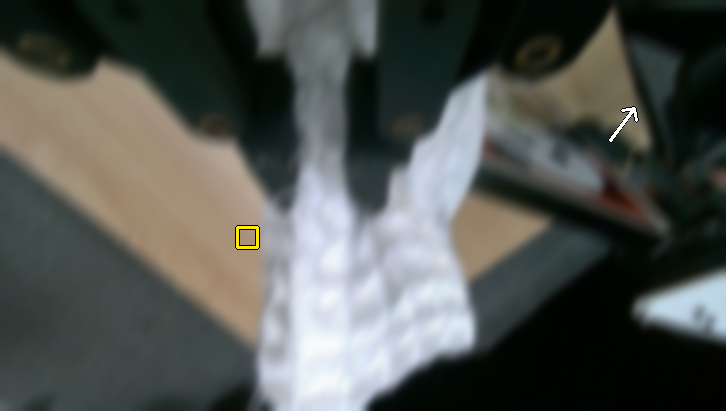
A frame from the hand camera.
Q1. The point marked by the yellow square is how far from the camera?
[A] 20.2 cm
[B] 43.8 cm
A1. [B]

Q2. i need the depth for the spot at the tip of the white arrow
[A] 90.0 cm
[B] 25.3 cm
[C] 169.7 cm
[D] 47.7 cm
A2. [D]

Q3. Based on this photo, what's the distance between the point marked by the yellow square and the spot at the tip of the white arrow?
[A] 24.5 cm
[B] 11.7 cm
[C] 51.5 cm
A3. [C]

